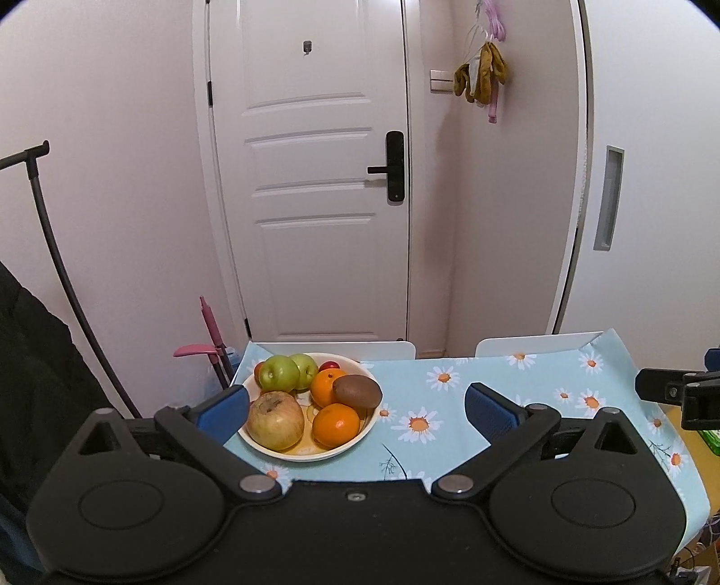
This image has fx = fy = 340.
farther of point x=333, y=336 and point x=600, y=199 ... Point x=333, y=336.
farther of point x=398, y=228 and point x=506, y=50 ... Point x=398, y=228.
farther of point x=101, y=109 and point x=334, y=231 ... Point x=334, y=231.
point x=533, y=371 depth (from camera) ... 19.8 inches.
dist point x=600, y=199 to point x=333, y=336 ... 51.1 inches.
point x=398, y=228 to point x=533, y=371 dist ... 36.7 inches.
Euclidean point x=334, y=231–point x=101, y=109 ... 38.7 inches.
